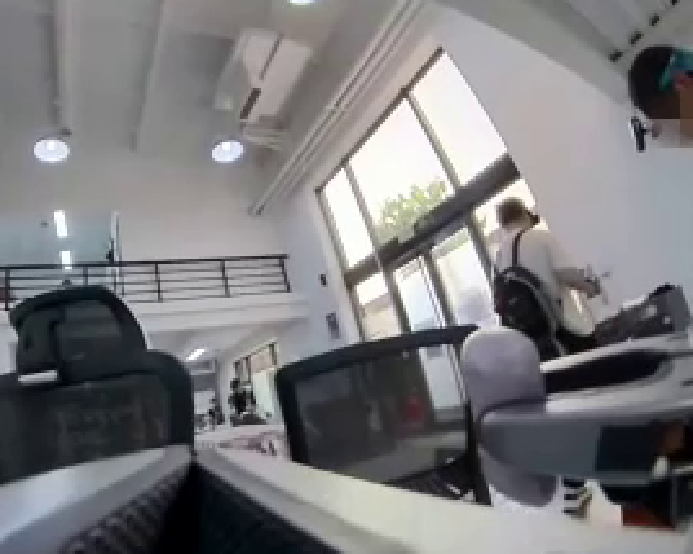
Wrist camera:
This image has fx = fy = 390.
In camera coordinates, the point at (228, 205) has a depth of 6.75 m.
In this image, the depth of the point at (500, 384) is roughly 0.19 m.
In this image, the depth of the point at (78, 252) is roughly 5.18 m.
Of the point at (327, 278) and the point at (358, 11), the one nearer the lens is the point at (358, 11).
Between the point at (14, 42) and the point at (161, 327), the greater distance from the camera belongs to the point at (161, 327).
